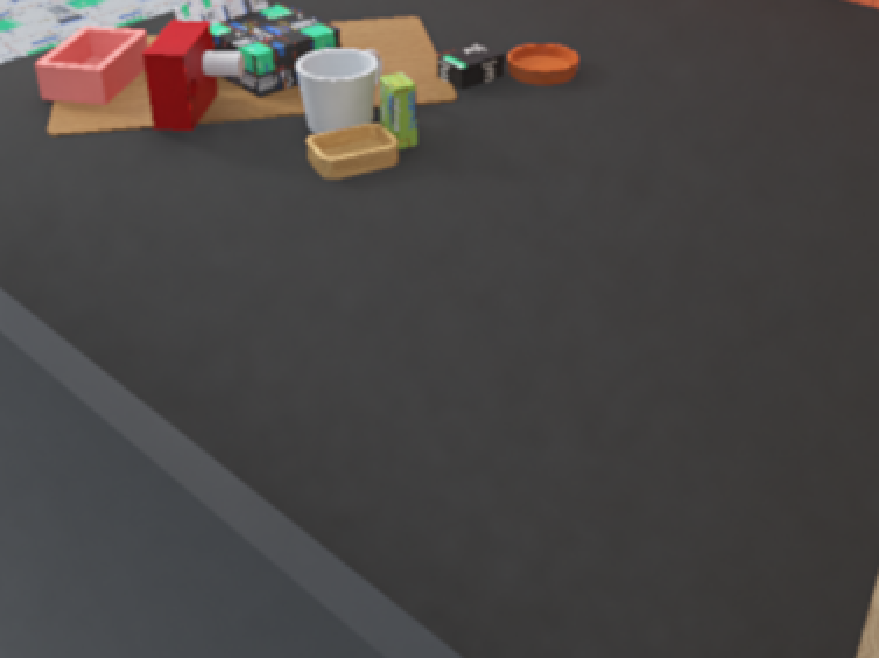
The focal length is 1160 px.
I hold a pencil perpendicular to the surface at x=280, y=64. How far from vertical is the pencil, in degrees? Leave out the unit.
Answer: 90
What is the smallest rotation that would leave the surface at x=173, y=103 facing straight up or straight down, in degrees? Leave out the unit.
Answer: 90
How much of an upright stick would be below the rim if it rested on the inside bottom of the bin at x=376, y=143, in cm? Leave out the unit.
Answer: 1.6
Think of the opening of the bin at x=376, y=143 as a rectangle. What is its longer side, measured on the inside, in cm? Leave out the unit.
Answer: 6.9
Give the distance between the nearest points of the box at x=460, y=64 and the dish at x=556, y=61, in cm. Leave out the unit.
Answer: 0.8
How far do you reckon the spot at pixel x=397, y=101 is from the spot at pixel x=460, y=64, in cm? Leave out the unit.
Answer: 15.4
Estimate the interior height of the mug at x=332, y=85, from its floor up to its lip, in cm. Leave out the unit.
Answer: 6.0
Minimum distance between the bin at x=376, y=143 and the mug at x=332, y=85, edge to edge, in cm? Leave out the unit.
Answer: 1.2
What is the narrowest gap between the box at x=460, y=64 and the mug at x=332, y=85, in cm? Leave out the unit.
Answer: 7.4
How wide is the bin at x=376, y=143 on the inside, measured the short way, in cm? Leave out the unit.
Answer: 4.9
